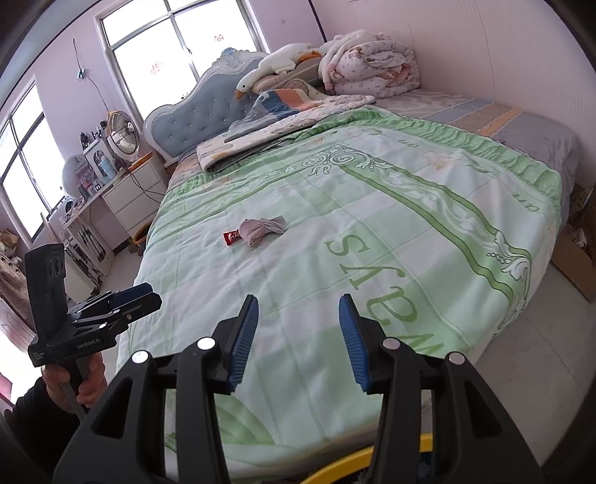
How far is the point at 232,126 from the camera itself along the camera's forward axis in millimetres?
1442

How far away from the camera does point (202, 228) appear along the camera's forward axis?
0.519 meters

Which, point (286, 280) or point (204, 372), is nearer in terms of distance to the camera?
point (204, 372)

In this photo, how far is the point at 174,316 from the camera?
0.320 metres

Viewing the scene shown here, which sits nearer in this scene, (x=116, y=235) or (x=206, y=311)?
(x=206, y=311)

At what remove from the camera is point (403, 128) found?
0.646m

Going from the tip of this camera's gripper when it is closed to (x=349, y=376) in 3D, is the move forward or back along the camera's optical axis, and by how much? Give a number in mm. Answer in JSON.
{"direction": "forward", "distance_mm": 72}

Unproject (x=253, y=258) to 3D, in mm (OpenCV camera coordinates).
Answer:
(-76, 28, 372)

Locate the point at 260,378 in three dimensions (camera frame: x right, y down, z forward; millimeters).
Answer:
(-43, 152, 220)

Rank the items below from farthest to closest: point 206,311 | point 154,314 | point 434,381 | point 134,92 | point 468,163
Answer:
point 134,92 > point 468,163 > point 154,314 > point 206,311 > point 434,381

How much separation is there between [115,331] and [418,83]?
191.7 cm

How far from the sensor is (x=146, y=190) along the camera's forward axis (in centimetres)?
154.3

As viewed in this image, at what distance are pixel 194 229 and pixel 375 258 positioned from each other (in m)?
0.437

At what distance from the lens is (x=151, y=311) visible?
18.3cm

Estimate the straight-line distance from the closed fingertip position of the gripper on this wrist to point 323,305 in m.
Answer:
0.147

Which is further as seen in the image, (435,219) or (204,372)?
(435,219)

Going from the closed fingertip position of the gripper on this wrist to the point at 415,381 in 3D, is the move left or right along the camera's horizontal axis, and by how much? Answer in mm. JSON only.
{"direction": "right", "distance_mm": 37}

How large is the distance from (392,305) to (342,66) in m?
1.486

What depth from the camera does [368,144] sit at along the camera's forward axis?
0.603 meters

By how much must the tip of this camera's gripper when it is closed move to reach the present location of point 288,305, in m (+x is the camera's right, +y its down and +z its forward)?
(-0.016, 0.044, 0.153)

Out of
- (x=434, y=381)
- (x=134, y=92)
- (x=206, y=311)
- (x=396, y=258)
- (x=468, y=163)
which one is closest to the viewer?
(x=434, y=381)

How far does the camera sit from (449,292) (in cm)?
23.0

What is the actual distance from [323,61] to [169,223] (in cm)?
151.2

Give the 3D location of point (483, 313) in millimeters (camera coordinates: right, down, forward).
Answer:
(208, 81, 187)

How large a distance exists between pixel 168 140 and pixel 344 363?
219.5 centimetres

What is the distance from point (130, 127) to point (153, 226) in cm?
154.3

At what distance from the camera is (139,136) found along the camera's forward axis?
159.2 cm
